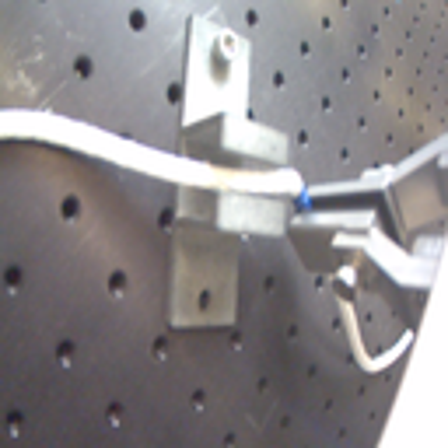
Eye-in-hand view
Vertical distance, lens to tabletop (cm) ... 11.5
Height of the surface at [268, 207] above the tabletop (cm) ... 2.8
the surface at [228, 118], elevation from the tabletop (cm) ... 2.8
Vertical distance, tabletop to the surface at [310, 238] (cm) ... 3.3
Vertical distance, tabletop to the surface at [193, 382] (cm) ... 0.0
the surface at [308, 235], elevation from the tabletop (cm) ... 3.2
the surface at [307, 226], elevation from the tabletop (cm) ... 3.2
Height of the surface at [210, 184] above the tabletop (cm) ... 1.9
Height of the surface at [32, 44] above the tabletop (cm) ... 0.0
